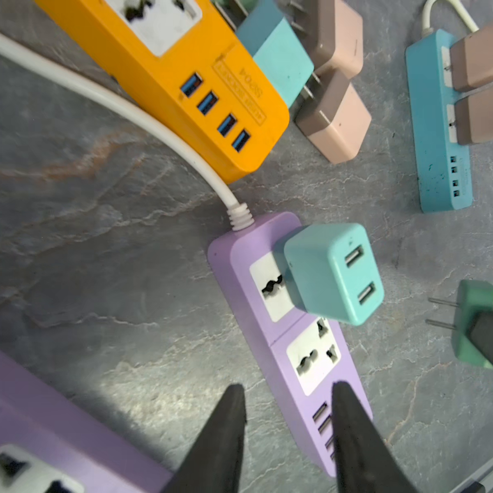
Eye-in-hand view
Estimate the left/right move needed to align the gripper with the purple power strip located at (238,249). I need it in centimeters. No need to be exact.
That's 2 cm left.
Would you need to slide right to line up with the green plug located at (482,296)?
yes
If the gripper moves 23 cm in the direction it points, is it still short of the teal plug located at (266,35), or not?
no
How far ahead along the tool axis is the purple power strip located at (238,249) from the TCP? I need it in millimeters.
Still 61 mm.
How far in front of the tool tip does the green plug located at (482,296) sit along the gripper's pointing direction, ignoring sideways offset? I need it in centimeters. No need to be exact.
Around 5 cm to go.
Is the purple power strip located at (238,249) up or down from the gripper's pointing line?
It's up.
